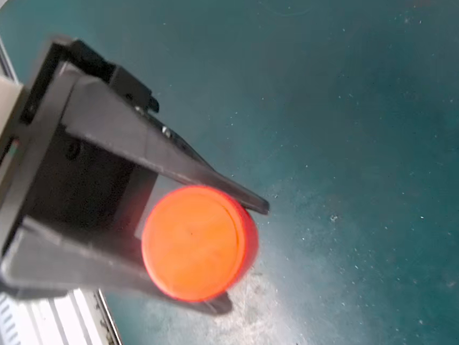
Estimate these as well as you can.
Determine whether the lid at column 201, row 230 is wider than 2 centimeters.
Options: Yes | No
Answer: Yes
